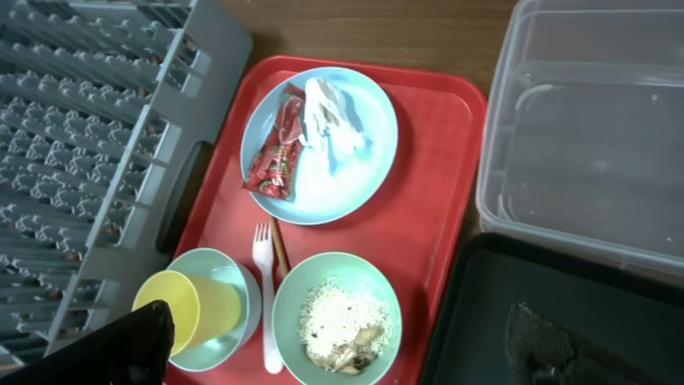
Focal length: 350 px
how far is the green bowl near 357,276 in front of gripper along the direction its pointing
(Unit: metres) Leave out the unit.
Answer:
0.199
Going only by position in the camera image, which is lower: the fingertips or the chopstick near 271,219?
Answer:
The fingertips
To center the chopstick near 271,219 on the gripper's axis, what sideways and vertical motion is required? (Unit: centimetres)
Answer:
left by 7.7; down by 11.9
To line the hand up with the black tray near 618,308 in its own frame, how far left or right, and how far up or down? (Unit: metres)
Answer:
right by 0.226; down by 0.130
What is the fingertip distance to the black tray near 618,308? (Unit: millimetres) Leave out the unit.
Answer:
297
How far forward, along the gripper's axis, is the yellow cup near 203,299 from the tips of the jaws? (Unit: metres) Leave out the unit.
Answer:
0.167
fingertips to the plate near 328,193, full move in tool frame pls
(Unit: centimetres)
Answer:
left by 1.3; down by 8.7; forward by 27.3
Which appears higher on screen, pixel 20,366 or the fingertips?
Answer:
The fingertips
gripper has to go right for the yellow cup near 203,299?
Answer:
No
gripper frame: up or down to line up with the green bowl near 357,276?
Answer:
down
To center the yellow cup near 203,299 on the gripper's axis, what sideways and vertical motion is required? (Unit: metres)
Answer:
left by 0.121; down by 0.143
